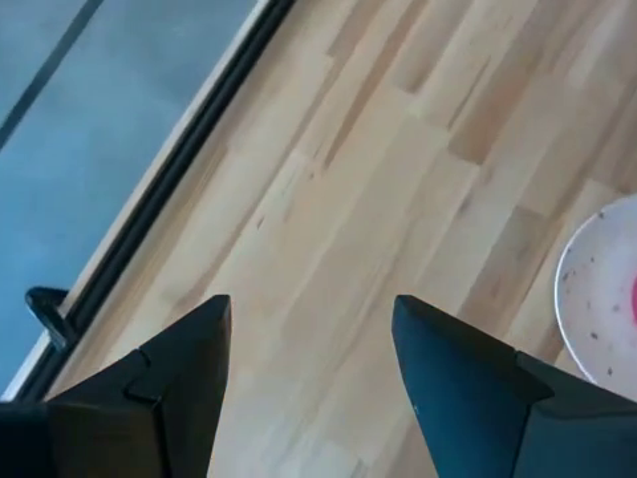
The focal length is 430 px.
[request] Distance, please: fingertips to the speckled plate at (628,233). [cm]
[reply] The fingertips are 41.1 cm from the speckled plate at (628,233).
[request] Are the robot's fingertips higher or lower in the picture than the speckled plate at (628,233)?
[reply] In the picture, the robot's fingertips appear lower than the speckled plate at (628,233).
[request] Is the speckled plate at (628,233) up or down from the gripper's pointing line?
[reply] For pointing at the speckled plate at (628,233), the required vertical shift in the end effector's frame is down.
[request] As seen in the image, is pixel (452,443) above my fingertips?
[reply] No.
